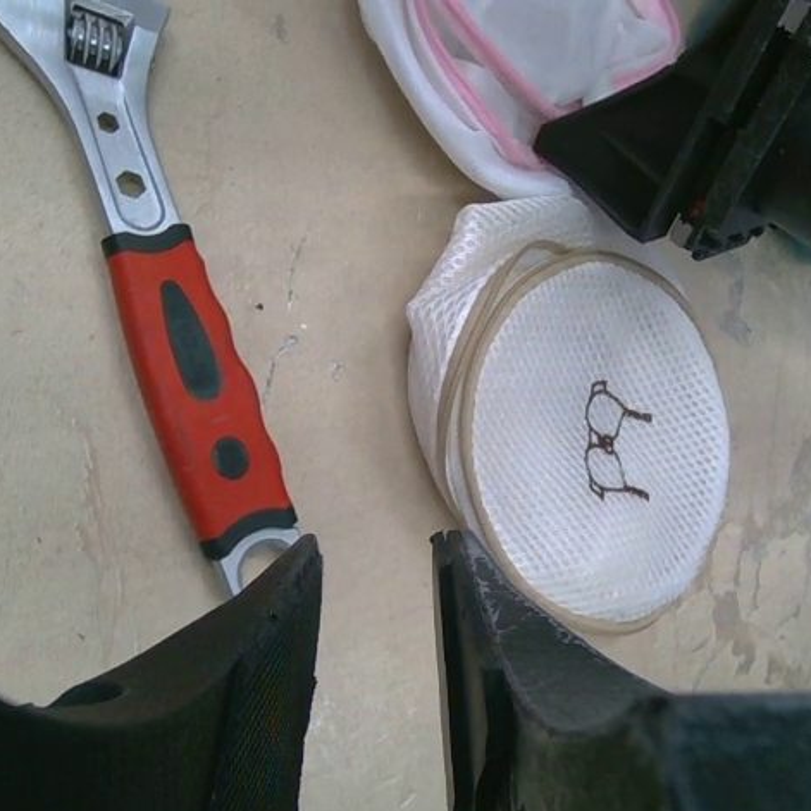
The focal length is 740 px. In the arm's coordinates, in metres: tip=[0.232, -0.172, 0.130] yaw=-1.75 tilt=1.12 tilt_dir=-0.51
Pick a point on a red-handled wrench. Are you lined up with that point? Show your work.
Red-handled wrench: pixel (85, 42)
Spot straight below the gripper: (210, 551)
Error right in the picture ≈ -0.053 m
Error up in the picture ≈ 0.159 m
Picture right, in the arm's axes = (cos(yaw), sin(yaw)) = (cos(-1.75), sin(-1.75)) = (-0.178, -0.984)
Picture up, in the arm's axes = (-sin(yaw), cos(yaw)) = (0.984, -0.178)
Move = error right × picture right + error up × picture up = -0.053 × (-0.178, -0.984) + 0.159 × (0.984, -0.178) = (0.166, 0.024) m
New position = tip + move = (0.232, -0.172) + (0.166, 0.024) = (0.398, -0.148) m
Distance to move = √(0.166² + 0.024²) = 0.168 m
Lined up (within 0.02 m)? 0.168 ≥ 0.02, so no
